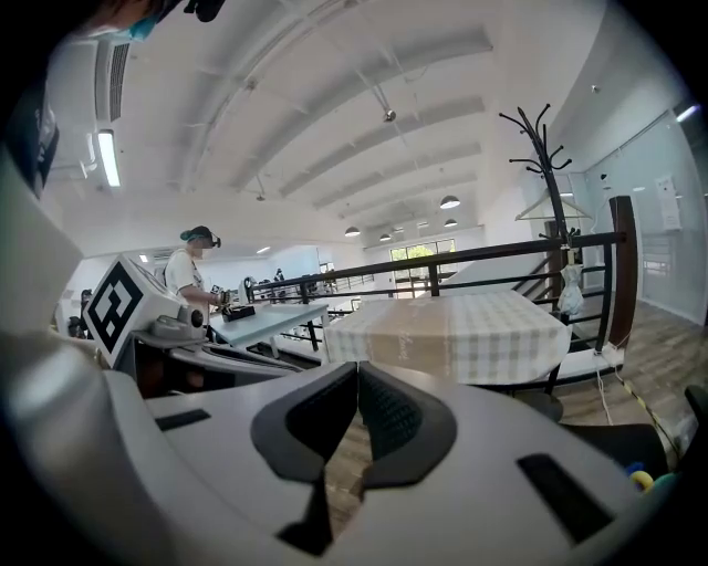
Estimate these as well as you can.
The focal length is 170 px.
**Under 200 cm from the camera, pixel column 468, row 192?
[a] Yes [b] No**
b

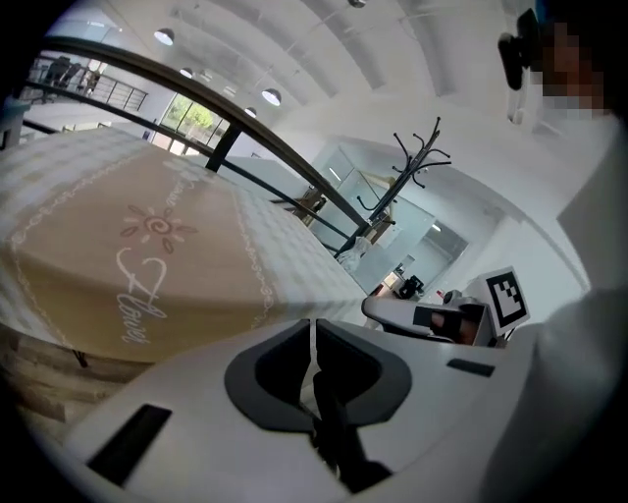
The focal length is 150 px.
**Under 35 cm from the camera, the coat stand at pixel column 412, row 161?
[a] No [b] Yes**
a

